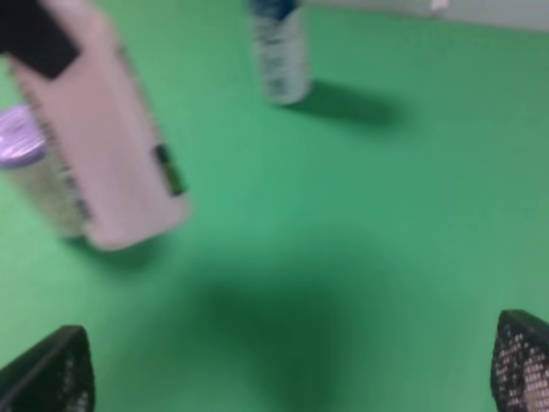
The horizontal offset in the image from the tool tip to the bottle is 8 centimeters to the left.
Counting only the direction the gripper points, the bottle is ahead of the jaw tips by 14 centimeters.
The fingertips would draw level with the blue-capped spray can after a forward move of 38 centimeters.
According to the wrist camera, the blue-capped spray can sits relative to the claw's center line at 3 centimeters up.
